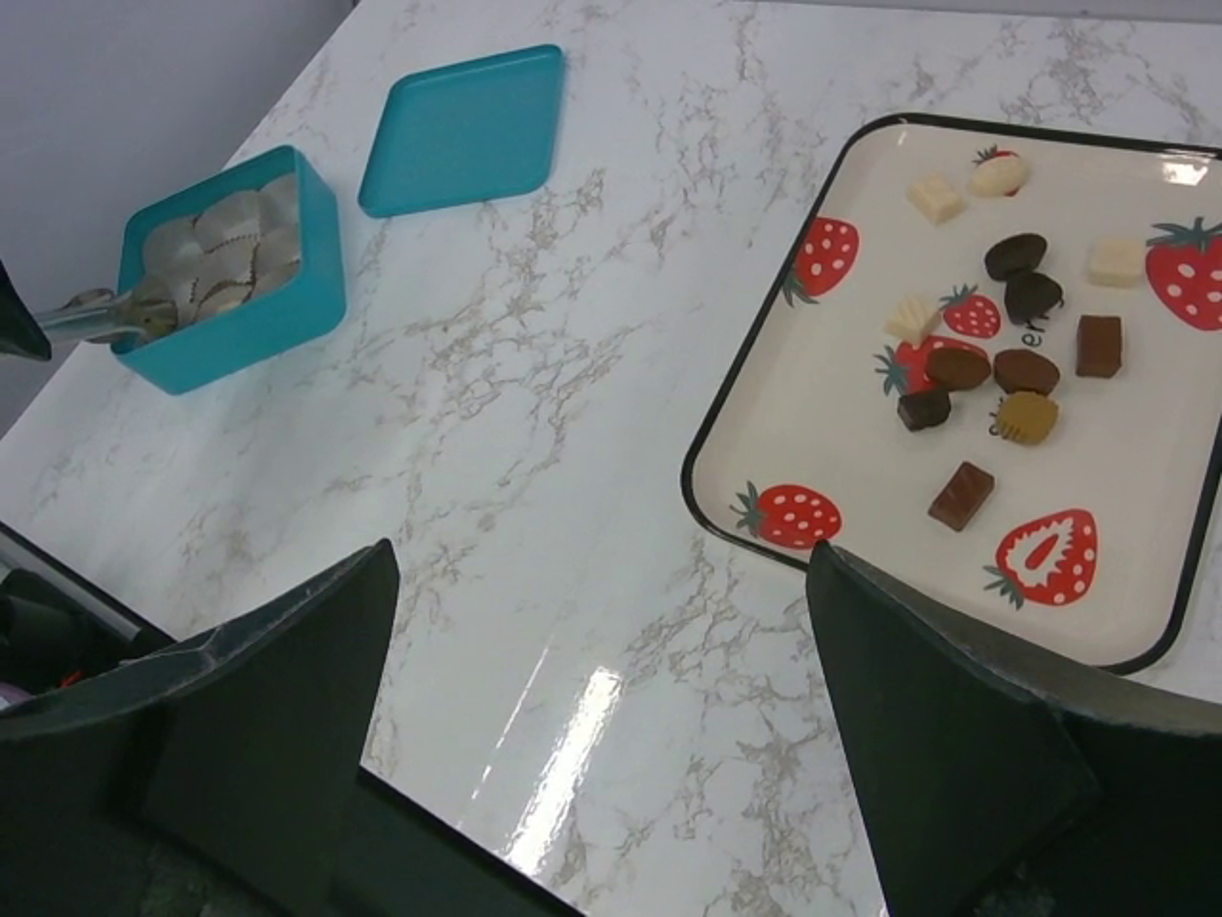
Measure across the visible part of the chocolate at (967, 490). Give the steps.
Physical size ≈ 3.6 cm
Opposite edges: (943, 522), (982, 471)
Size in pixels = √((982 - 943)² + (522 - 471)²) = 64 px
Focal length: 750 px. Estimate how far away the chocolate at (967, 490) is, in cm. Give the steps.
Distance from the camera = focal length × physical size / size in pixels = 750 × 3.6 / 64 = 42.2 cm
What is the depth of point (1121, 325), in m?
0.427
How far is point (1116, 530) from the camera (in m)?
0.393
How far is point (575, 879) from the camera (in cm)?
39.3
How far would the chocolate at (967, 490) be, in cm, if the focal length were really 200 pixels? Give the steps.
Distance from the camera = focal length × physical size / size in pixels = 200 × 3.6 / 64 = 11.2 cm
